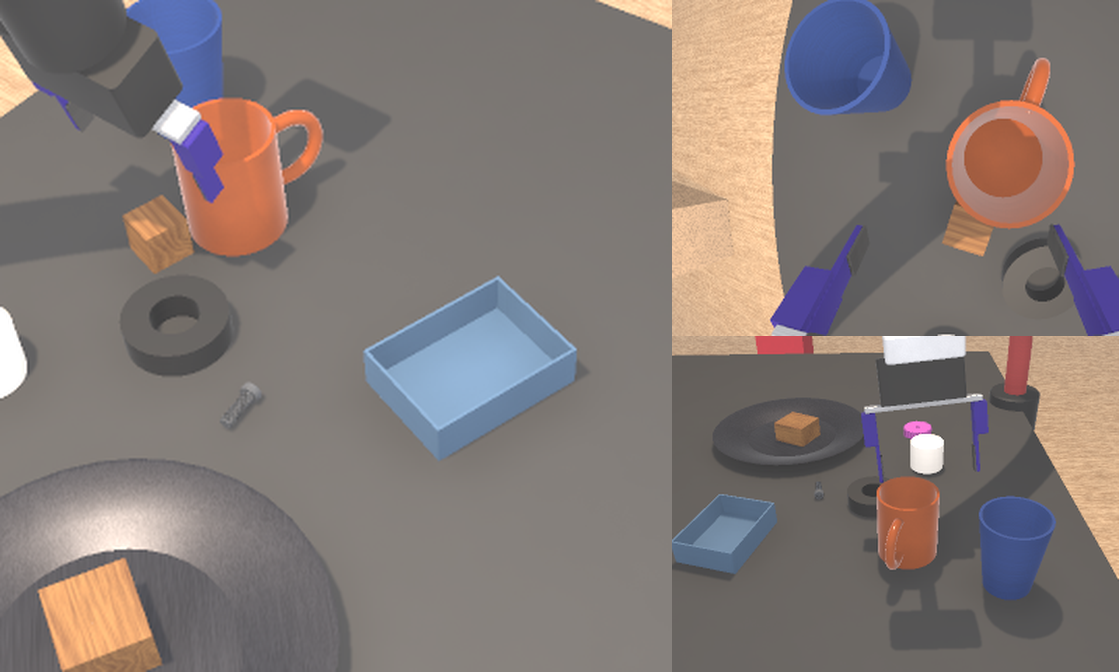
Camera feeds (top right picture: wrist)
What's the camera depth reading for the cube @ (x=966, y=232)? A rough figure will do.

19 centimeters

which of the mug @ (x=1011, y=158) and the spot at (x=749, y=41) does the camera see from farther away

The spot at (x=749, y=41)

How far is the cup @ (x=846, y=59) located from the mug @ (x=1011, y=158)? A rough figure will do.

15 centimeters

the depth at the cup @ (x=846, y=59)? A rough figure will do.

22 centimeters

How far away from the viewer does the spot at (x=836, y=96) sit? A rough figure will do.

21 centimeters

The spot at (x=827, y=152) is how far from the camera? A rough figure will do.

26 centimeters

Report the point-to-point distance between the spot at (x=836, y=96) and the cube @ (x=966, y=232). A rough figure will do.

13 centimeters

